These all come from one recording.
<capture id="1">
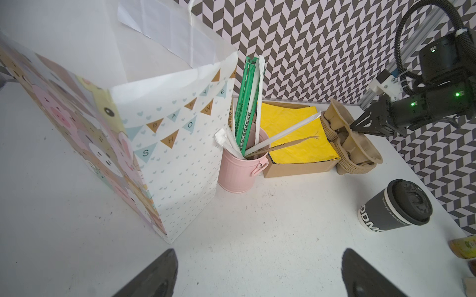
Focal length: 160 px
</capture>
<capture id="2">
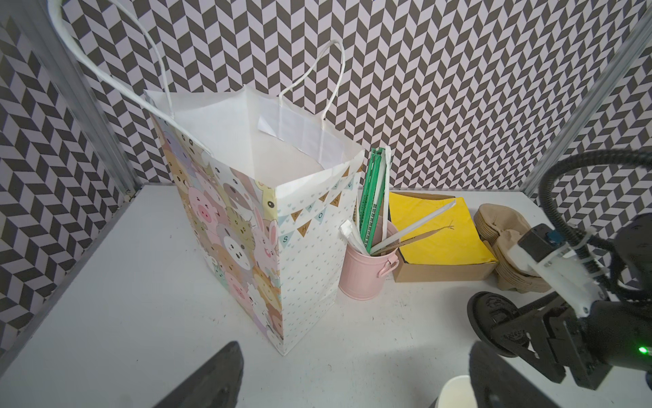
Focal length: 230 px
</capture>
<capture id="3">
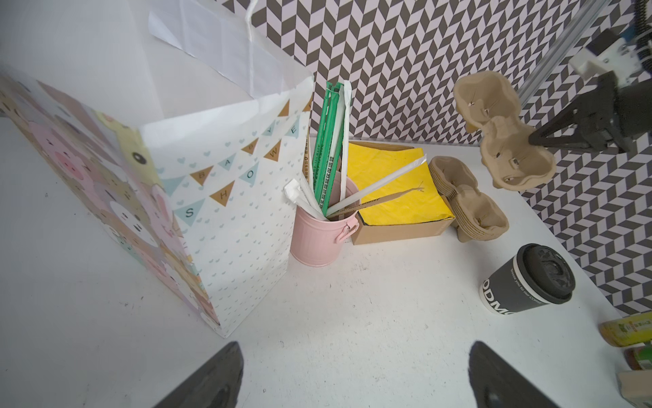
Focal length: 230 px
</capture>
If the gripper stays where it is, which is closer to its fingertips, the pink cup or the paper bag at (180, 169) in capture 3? paper bag
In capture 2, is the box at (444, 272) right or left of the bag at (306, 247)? right
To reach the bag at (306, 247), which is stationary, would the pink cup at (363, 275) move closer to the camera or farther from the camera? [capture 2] closer
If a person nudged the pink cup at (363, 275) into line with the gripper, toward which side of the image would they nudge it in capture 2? left
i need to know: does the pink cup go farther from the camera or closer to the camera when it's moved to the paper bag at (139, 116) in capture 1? closer
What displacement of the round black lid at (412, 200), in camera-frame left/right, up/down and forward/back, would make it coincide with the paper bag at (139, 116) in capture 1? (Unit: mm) 376 left, 93 up, 225 back
